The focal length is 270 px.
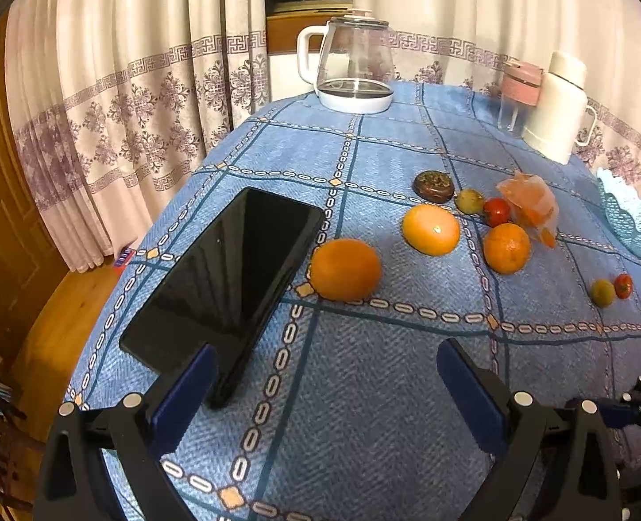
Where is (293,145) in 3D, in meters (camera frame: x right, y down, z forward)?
(-0.033, -0.139, 0.307)

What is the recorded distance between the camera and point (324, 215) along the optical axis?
0.22 metres

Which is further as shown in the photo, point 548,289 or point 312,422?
point 548,289

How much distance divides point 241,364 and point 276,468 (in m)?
0.06

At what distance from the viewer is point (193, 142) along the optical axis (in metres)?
0.68

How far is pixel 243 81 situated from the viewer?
0.56 meters

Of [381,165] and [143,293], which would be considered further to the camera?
[381,165]

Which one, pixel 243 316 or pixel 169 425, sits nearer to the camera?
pixel 169 425

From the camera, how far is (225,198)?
0.24 metres

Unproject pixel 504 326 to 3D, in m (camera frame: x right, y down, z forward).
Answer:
(0.122, 0.043, 0.147)

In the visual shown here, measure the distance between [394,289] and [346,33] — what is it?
1.502 feet

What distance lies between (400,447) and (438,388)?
0.04m

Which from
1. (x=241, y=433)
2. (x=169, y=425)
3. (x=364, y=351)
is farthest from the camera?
(x=364, y=351)

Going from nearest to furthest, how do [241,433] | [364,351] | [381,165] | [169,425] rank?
1. [169,425]
2. [241,433]
3. [364,351]
4. [381,165]

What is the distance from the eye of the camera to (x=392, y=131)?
1.186 ft

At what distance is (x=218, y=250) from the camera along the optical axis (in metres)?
0.17

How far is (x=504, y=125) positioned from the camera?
44.2 cm

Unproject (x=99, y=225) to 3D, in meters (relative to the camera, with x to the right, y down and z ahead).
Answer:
(-1.090, -0.174, 1.004)

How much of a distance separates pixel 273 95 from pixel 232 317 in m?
0.73

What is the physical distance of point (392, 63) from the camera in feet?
1.75

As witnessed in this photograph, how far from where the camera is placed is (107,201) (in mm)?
892

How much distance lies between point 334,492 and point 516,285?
7.36 inches

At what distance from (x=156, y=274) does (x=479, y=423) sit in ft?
0.68
